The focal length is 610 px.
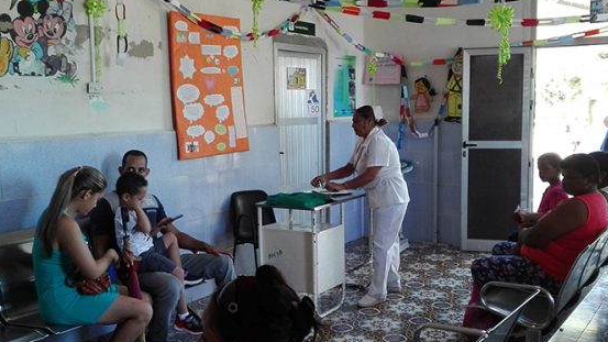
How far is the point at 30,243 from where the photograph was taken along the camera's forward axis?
327 cm

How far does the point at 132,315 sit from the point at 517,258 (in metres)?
2.05

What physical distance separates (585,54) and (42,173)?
6.42m

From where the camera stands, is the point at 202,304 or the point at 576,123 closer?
the point at 202,304

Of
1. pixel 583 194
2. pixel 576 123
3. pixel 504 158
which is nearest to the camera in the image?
pixel 583 194

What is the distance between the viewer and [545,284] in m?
3.20

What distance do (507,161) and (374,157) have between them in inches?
84.9

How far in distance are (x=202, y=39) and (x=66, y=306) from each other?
88.0 inches

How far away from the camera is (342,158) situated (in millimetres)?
6241

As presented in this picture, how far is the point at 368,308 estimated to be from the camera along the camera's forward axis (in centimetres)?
427

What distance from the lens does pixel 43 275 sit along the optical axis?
286 centimetres

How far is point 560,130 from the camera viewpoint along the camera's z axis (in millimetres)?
8688

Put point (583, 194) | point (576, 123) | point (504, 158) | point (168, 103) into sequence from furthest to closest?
point (576, 123) → point (504, 158) → point (168, 103) → point (583, 194)

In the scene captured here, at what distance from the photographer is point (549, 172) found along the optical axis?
3.97 meters

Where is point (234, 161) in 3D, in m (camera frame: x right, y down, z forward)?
(-0.54, -0.08, 4.76)

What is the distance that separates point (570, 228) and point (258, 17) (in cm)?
299

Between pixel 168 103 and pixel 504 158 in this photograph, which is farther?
pixel 504 158

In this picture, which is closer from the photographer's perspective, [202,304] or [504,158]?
[202,304]

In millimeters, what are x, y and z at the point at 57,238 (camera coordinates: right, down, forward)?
(-1127, 307, 2826)

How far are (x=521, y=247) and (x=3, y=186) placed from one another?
9.29 ft

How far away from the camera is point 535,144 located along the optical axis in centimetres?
592

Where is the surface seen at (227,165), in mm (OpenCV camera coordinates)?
(-590, -43, 4697)

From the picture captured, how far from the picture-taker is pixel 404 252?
5936 mm
